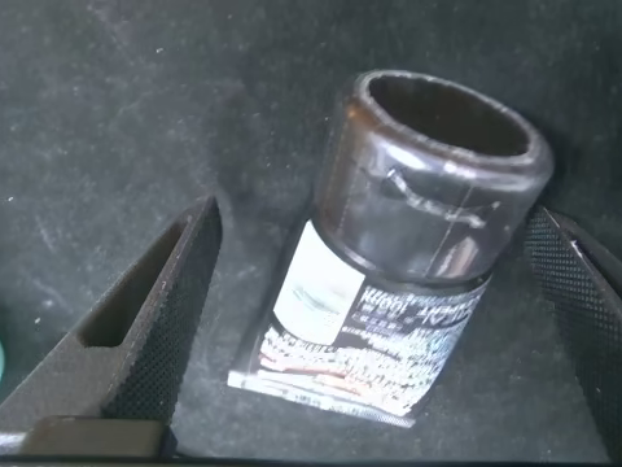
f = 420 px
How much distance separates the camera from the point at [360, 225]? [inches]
3.5 inches from the camera.

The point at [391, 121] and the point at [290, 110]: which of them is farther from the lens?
The point at [290, 110], by depth.

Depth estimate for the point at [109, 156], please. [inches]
Around 5.2 inches.

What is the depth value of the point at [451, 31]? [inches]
Around 4.0 inches.

